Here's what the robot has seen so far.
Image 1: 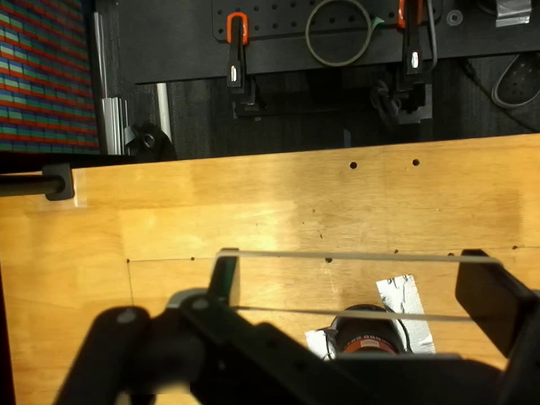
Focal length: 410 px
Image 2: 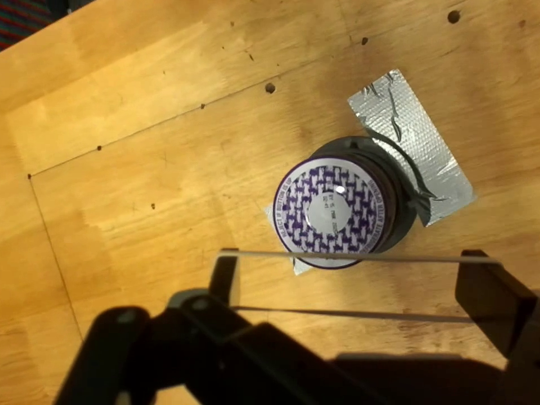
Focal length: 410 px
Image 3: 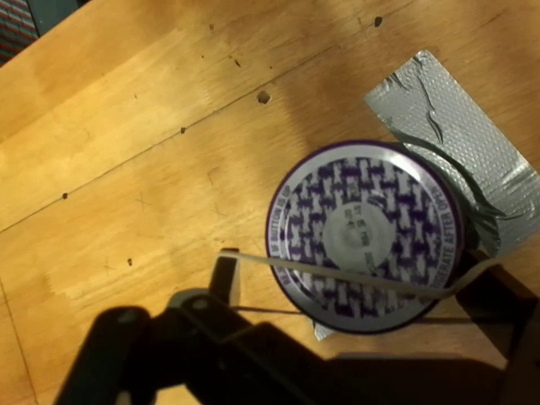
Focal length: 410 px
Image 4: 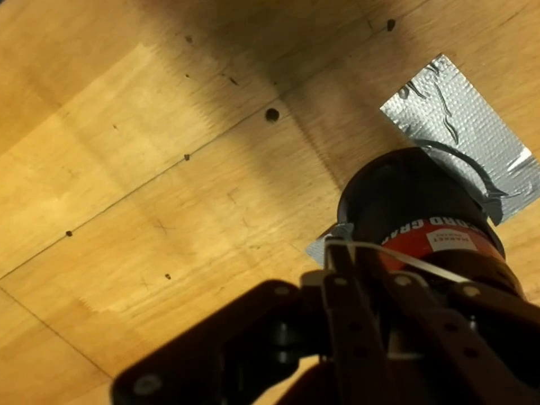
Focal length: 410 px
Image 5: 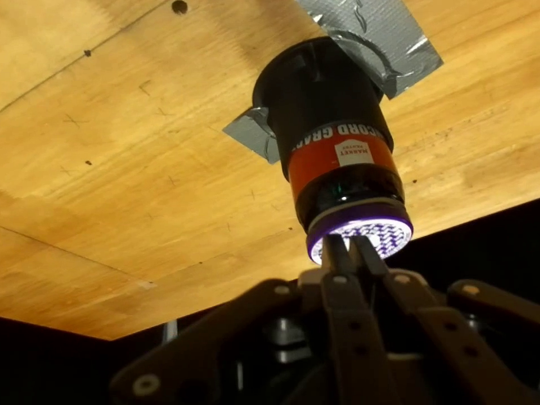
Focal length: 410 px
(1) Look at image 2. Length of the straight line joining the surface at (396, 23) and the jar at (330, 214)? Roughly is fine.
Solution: In the real scene, the surface at (396, 23) and the jar at (330, 214) are separated by 8 inches, point to point.
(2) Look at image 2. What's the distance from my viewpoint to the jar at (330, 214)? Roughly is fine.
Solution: The jar at (330, 214) appears at a camera distance of 9 inches.
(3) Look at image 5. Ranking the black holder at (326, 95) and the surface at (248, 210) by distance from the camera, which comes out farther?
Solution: Of the black holder at (326, 95) and the surface at (248, 210), the more distant from the viewpoint is the surface at (248, 210).
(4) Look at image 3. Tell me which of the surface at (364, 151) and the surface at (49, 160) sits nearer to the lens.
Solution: Checking the surface at (364, 151) against the surface at (49, 160), the one with less depth is the surface at (364, 151).
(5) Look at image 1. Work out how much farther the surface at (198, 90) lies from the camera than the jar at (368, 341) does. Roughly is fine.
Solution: Measured from the camera, the surface at (198, 90) sits behind the jar at (368, 341) by 35 inches.
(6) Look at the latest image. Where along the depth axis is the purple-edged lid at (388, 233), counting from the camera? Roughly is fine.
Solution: From the lens, the purple-edged lid at (388, 233) is about 10 inches away.
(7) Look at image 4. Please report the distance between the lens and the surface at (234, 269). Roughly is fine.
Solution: From where the picture was taken, the surface at (234, 269) is about 14 inches away.
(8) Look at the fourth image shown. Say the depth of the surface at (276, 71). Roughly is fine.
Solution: The surface at (276, 71) has a depth from the camera of 10 inches.
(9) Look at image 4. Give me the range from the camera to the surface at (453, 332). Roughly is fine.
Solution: From the lens, the surface at (453, 332) is about 4 inches away.
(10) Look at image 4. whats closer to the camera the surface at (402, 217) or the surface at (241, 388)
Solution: Of the two, the surface at (402, 217) and the surface at (241, 388), the one nearest the camera is the surface at (241, 388).
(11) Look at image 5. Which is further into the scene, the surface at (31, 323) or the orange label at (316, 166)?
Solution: Between the surface at (31, 323) and the orange label at (316, 166), the one lying at greater depth is the surface at (31, 323).
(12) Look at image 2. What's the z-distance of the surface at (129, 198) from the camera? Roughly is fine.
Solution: From where the picture was taken, the surface at (129, 198) is about 17 inches away.
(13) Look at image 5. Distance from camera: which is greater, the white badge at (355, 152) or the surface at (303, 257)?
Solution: Comparing how far the white badge at (355, 152) and the surface at (303, 257) are from the camera, the farther is the surface at (303, 257).
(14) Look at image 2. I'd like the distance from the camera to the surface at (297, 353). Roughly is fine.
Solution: The surface at (297, 353) sits 3 inches from the camera.
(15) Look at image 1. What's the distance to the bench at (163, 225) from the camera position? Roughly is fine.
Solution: Along the camera's viewing axis, the bench at (163, 225) is 24 inches out.
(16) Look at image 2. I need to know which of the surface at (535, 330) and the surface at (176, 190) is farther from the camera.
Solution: Ranking the surface at (535, 330) and the surface at (176, 190) by depth, the farther comes out as the surface at (176, 190).
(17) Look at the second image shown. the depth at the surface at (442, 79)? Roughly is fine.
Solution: The surface at (442, 79) appears at a camera distance of 13 inches.
